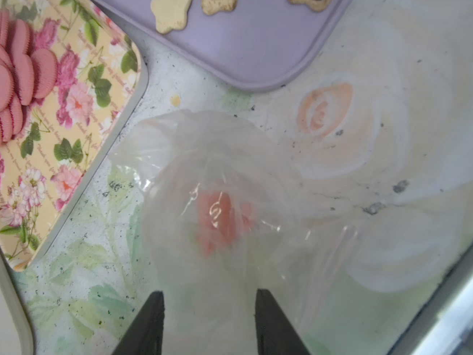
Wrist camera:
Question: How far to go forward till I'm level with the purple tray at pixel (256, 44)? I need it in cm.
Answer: Roughly 10 cm

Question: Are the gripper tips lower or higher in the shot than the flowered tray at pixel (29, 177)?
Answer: Lower

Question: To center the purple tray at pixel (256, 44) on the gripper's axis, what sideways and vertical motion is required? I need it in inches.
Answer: 1 in right / 3 in up

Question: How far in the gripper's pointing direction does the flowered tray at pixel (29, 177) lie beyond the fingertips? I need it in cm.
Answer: Roughly 15 cm

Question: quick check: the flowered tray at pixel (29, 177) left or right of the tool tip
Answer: Left

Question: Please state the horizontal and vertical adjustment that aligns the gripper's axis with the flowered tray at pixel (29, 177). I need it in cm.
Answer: 18 cm left / 3 cm down

